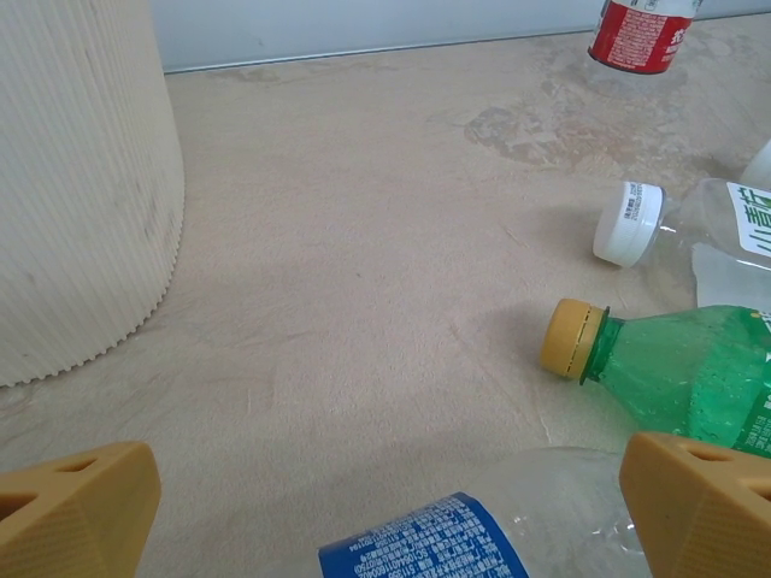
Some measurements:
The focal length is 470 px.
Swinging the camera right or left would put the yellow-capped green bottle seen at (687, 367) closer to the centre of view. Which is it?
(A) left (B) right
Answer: B
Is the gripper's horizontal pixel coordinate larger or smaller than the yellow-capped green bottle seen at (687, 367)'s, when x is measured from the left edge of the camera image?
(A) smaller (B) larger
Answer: A
